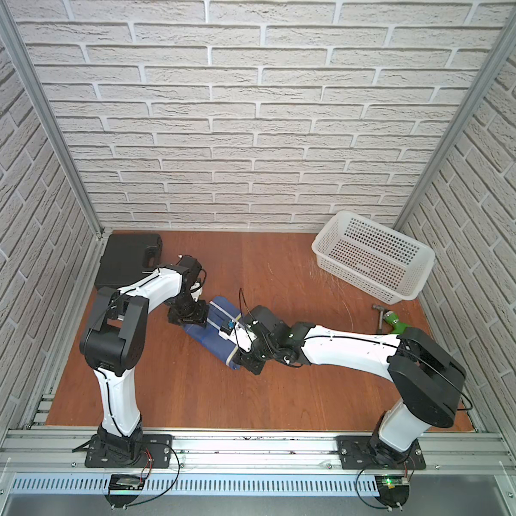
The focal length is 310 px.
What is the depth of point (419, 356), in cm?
51.4
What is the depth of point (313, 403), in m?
0.83
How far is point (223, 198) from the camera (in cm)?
115.4
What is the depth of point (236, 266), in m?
1.12
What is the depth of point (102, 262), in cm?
106.3
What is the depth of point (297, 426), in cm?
79.9
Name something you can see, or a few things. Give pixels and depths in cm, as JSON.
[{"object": "black plastic tool case", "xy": [125, 256], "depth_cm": 107.1}, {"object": "white perforated plastic basket", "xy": [387, 265], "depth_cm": 112.0}]
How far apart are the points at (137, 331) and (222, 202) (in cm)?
74.1
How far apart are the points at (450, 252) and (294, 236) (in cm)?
50.8
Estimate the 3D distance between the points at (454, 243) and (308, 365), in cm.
66.0
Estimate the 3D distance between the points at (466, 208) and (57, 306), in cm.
127.0
